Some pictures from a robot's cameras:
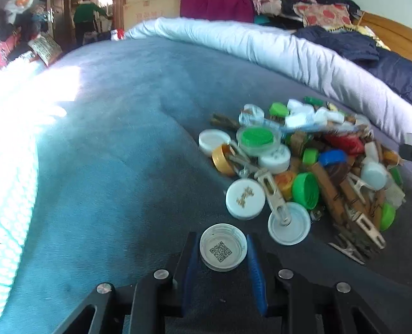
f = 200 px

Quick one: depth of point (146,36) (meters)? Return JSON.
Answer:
{"value_m": 0.783}
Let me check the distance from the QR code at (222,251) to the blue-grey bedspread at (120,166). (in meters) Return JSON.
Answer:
{"value_m": 0.124}
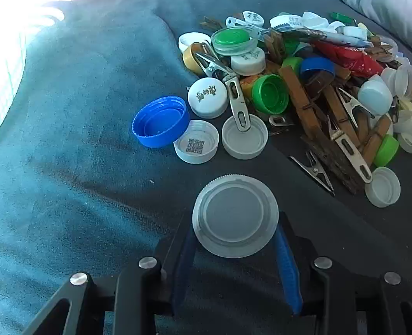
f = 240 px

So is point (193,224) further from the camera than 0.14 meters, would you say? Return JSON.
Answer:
{"value": false}
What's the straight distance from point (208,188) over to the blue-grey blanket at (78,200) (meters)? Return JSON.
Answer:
{"value_m": 0.088}
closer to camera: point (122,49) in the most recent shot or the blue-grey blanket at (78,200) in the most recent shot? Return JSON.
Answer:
{"value": "blue-grey blanket at (78,200) in the most recent shot"}
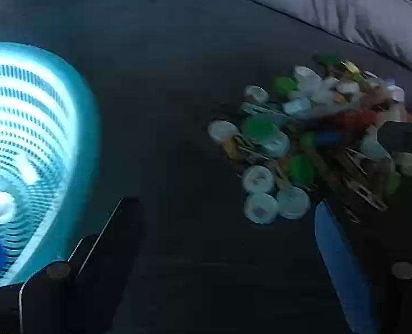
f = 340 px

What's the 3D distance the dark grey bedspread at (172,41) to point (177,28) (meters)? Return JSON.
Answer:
{"value_m": 0.050}
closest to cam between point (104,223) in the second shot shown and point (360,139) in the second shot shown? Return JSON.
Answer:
{"value": "point (104,223) in the second shot shown"}
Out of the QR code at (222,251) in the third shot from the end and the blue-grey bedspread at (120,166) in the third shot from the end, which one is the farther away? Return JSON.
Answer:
{"value": "blue-grey bedspread"}
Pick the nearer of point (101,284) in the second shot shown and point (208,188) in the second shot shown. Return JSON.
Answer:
{"value": "point (101,284) in the second shot shown"}
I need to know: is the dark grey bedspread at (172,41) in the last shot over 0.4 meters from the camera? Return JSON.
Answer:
{"value": true}
